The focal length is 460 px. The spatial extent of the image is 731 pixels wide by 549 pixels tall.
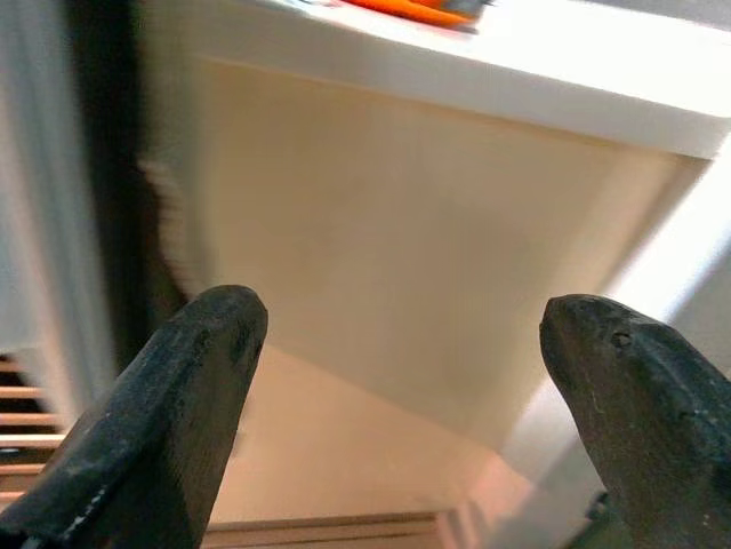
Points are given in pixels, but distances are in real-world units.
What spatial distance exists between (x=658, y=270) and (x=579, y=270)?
69 mm

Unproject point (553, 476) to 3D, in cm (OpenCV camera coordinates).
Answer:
(23.5, 26.5, 58.8)

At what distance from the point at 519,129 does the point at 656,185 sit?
159 millimetres

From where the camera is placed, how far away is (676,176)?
1.384 feet

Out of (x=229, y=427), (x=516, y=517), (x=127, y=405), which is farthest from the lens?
(x=516, y=517)

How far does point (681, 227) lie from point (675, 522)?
0.445 meters

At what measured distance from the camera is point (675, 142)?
0.388 meters

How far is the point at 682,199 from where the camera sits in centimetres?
42.5

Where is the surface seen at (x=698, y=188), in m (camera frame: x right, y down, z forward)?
(0.292, -0.070, 0.412)

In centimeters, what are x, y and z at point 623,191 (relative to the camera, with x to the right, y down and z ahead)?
(23.6, -7.0, 42.9)

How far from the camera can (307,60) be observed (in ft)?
1.022

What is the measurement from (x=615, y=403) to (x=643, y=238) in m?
0.449

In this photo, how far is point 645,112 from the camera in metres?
0.367

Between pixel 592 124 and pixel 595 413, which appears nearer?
pixel 595 413

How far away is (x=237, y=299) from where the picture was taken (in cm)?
8.9

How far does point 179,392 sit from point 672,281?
48.6cm

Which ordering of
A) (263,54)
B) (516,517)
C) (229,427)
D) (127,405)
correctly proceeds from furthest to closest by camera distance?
(516,517) > (263,54) > (229,427) > (127,405)

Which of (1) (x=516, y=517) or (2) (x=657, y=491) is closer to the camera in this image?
(2) (x=657, y=491)

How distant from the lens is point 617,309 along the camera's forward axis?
0.082 m

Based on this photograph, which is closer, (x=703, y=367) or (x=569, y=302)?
(x=703, y=367)

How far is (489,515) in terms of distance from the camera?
735mm

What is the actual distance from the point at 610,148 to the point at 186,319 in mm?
417

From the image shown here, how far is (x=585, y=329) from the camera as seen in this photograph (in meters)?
0.083
